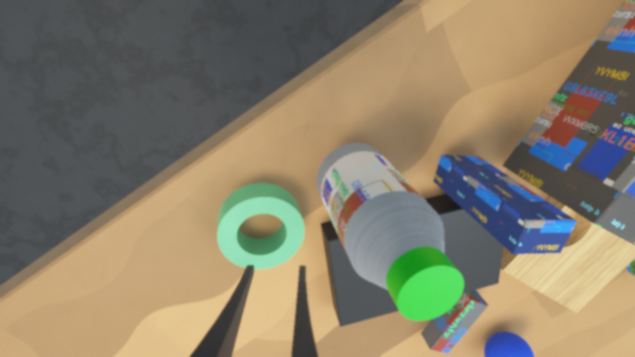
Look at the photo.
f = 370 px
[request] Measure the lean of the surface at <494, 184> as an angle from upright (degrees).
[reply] About 0°.
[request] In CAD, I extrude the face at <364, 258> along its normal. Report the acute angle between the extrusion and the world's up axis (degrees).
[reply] About 62°.
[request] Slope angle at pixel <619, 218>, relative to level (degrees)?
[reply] About 0°.
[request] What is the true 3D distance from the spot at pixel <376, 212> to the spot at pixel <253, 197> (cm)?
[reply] About 8.4 centimetres.
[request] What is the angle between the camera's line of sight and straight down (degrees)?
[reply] About 29°.
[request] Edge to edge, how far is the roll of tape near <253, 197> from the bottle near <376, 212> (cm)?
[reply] About 1.7 centimetres.
